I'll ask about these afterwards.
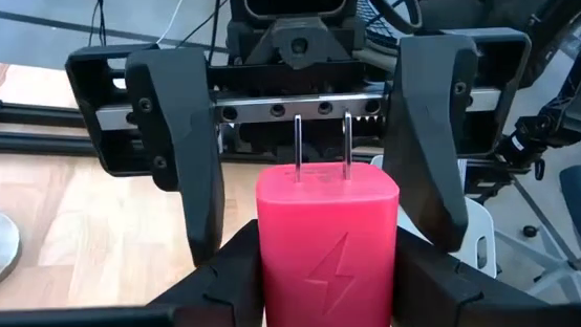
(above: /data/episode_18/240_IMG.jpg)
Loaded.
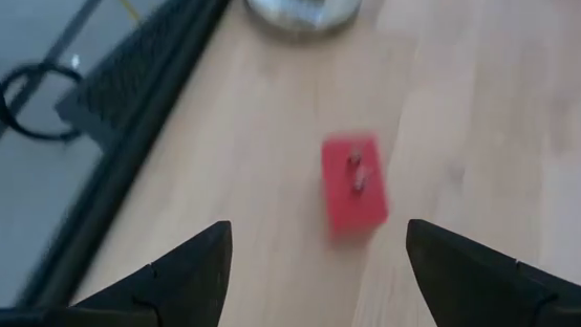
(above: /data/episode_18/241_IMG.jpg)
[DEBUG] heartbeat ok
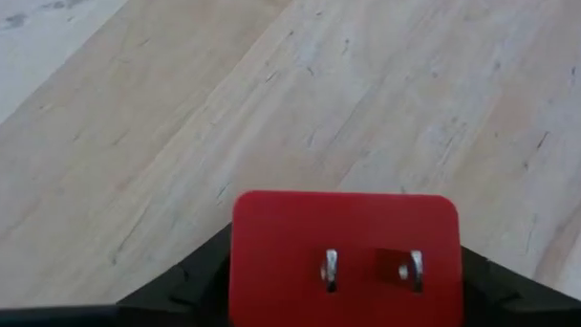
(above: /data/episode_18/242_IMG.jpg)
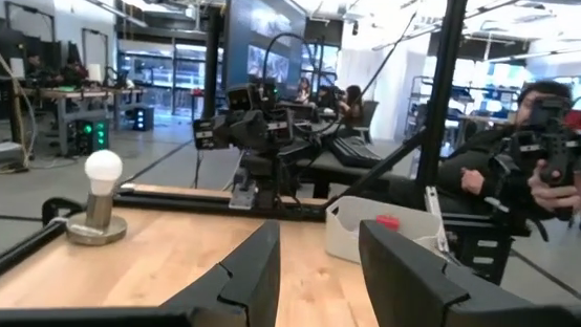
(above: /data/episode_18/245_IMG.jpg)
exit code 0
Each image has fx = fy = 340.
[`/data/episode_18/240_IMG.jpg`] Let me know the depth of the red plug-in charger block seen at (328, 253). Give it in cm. The red plug-in charger block seen at (328, 253) sits about 7.5 centimetres away.
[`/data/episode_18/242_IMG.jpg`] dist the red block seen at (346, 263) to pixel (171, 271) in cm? Around 3.7 centimetres, point to point.
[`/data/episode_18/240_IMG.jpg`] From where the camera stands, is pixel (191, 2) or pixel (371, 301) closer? Looks like pixel (371, 301).
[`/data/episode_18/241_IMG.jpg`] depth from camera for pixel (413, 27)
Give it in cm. It's roughly 26.7 centimetres from the lens.
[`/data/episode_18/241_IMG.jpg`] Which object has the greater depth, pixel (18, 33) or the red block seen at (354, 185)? My answer is pixel (18, 33).
